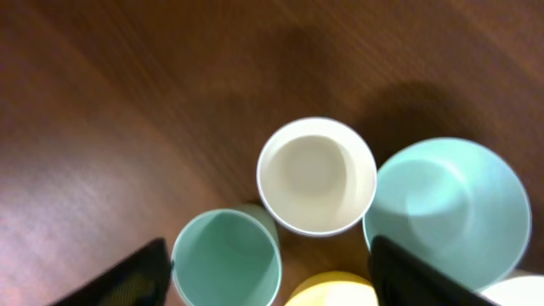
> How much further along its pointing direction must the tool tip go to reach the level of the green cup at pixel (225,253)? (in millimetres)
~120 millimetres
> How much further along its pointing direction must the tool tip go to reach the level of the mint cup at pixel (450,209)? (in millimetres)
~132 millimetres
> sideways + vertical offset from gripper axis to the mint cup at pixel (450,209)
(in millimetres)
163 millimetres right, then 83 millimetres down
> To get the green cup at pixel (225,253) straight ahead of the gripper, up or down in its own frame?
Down
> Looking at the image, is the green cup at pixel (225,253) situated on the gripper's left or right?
Left
